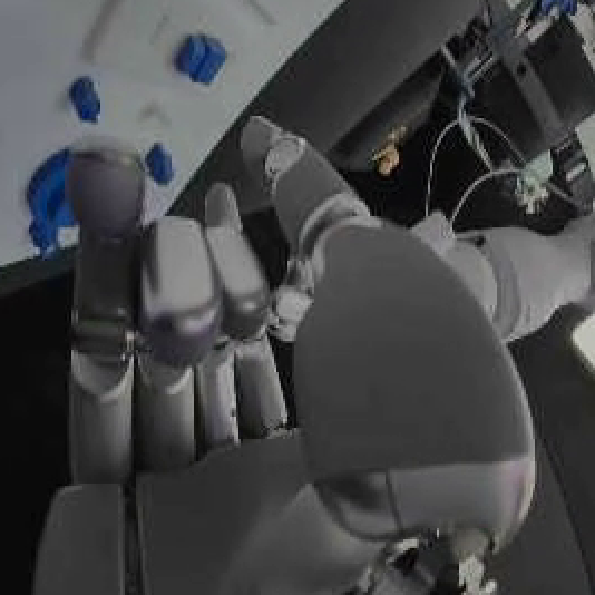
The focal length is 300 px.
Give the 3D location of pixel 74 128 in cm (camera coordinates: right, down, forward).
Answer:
(-12.9, -7.6, 13.3)

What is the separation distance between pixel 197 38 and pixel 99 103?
0.197 feet

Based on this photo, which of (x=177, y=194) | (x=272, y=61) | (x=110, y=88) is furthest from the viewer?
(x=177, y=194)

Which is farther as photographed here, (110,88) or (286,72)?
(286,72)

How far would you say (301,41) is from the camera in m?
0.219

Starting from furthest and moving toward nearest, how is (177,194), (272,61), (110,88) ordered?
(177,194), (272,61), (110,88)

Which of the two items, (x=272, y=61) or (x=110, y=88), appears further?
(x=272, y=61)

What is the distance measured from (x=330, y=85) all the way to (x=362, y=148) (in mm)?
1011

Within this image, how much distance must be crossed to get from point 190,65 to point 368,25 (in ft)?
0.729

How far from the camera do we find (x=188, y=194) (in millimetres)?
339

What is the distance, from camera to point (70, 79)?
10.6 cm

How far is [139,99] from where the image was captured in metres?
0.155

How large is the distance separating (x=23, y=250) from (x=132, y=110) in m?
0.129

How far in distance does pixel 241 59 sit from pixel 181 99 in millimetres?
50

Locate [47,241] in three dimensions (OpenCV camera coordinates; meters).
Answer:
(-0.177, -0.027, 0.168)

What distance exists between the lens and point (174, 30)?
12.5cm

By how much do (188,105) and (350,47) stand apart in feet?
0.650

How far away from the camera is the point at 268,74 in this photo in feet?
0.758

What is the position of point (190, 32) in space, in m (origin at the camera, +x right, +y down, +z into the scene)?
(-0.059, -0.117, 0.134)

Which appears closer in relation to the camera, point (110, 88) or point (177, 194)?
point (110, 88)

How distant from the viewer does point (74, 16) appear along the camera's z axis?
0.082 m

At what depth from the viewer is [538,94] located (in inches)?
30.41

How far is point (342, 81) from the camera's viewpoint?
1.155 ft
